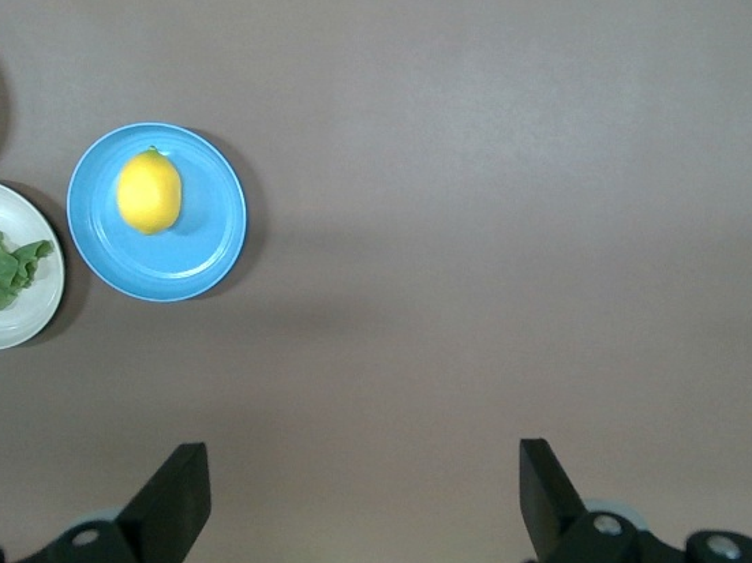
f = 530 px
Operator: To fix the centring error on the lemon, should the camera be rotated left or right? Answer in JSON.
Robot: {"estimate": "left"}
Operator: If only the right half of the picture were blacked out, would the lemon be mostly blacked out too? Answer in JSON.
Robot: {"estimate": "no"}
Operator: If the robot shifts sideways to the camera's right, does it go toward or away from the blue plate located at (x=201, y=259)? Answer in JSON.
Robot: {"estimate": "away from"}
